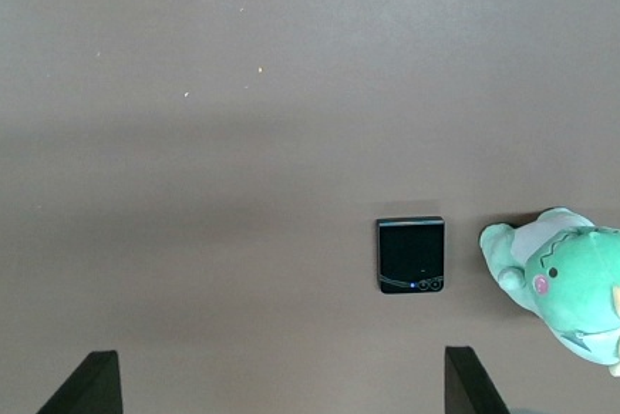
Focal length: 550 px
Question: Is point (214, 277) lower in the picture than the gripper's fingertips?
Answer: No.

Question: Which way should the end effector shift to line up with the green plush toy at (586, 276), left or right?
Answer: Right.

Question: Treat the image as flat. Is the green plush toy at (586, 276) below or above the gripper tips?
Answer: Above.

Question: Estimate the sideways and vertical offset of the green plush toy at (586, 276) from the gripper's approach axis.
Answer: Right: 8.8 inches and down: 2.5 inches.

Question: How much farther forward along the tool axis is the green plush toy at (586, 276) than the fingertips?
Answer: Roughly 10.1 inches.

